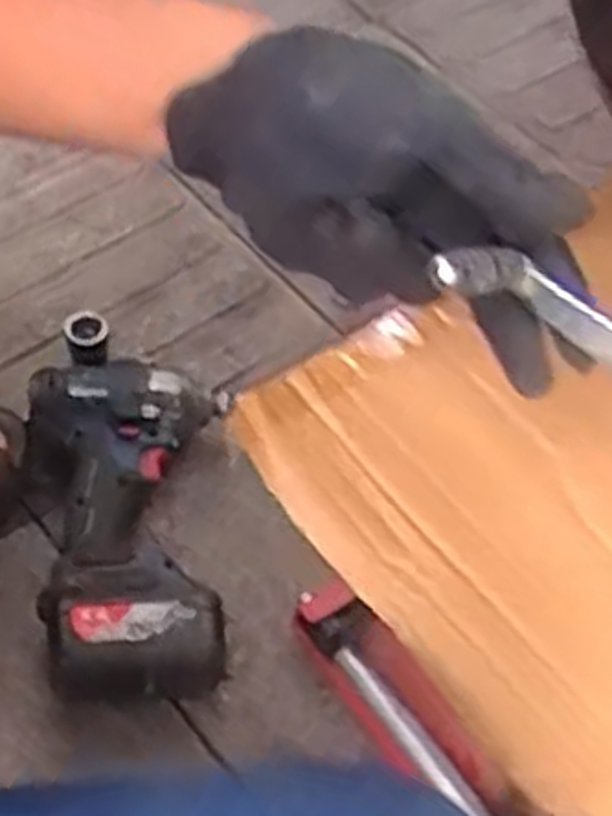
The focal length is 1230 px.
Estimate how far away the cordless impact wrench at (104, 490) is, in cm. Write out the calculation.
Edges: (92, 311), (90, 699)
Physical size across the view ~ 27.9 cm
Size in the image = sqrt((92 - 90)**2 + (699 - 311)**2) = 388 px
Distance = focal length * physical size / size in the image = 1230 * 27.9 / 388 = 88.4 cm
